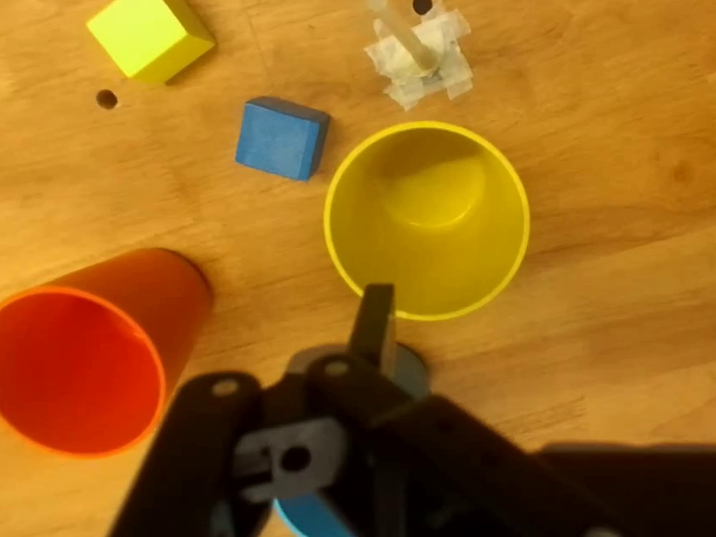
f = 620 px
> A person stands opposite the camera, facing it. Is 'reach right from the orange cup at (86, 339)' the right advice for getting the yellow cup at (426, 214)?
No.
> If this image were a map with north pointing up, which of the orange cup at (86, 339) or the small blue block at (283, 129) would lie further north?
The small blue block.
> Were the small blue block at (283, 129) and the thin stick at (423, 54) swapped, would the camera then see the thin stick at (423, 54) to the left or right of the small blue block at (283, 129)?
Left.
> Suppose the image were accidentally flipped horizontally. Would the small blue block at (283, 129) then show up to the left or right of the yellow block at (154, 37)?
Left.
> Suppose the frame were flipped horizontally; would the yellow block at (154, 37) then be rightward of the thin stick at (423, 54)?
Yes.
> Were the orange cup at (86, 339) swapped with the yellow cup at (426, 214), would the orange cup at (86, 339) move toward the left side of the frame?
No.
